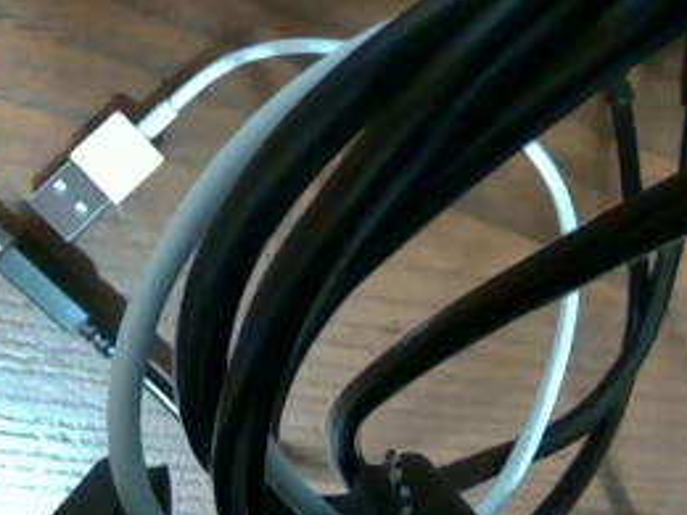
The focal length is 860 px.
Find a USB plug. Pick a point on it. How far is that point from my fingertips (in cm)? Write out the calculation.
Where the fingertips would meet: at (256, 505), depth ≈ 9.5 cm
USB plug: at (114, 159), depth ≈ 17.7 cm
Forward = object depth - fingertip depth = 17.7 - 9.5 = 8.2 cm
Right of the fingertips ≈ -3.0 cm
Down from the fingertips ≈ -4.2 cm
Distance = √(forward² + right² + down²) = √(8.2² + (-3.0)² + (-4.2)²) = 9.7 cm
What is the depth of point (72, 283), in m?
0.18
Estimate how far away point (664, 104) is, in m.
0.21
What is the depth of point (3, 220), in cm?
17.4
